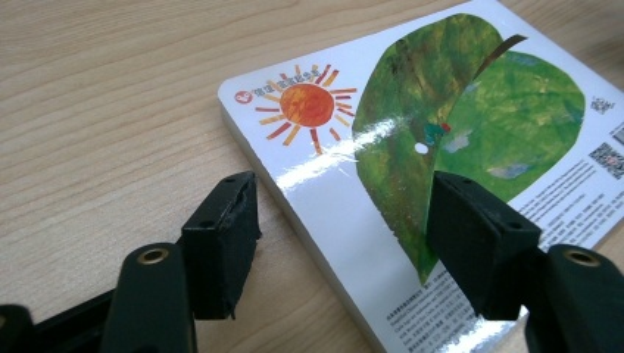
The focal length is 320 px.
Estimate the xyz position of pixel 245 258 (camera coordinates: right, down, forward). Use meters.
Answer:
(-0.017, 0.021, 0.082)

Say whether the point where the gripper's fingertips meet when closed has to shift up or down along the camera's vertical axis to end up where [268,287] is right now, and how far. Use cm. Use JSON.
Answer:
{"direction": "down", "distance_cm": 2.8}

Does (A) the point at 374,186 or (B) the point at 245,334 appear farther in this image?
(A) the point at 374,186

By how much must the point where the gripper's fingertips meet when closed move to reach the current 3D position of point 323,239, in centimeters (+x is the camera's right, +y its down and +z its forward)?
(-0.6, 1.3, -0.8)

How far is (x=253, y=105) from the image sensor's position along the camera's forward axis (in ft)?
0.419

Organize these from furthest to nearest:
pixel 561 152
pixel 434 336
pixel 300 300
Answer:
pixel 561 152, pixel 300 300, pixel 434 336

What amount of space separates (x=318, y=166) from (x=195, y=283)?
0.063m

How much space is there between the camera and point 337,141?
0.407 ft

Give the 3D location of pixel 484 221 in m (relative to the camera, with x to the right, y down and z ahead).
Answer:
(0.038, 0.010, 0.070)

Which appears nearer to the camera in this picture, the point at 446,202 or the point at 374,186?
the point at 446,202

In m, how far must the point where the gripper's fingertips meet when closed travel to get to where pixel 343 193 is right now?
0.002

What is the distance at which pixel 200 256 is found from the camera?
0.066 meters

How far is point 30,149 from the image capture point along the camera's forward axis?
11.5 centimetres

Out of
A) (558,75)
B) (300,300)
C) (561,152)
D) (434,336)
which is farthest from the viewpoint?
(558,75)

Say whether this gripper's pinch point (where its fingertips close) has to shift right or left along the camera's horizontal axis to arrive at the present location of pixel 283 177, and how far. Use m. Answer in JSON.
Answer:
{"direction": "left", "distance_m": 0.020}

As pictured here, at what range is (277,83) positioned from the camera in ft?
0.442

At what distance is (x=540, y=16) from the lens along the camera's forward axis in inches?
8.71

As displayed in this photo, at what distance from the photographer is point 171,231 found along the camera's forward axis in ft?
0.353

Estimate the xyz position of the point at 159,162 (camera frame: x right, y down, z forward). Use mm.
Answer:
(-57, -5, 120)

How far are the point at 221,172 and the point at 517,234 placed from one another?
0.316 ft

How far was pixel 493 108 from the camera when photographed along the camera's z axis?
0.468 ft

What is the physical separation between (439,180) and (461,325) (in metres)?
0.039

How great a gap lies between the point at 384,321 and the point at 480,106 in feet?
0.339

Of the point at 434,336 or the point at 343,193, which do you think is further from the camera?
the point at 343,193

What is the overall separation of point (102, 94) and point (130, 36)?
0.039 metres

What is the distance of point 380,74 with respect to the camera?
0.145 meters

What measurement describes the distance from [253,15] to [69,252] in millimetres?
141
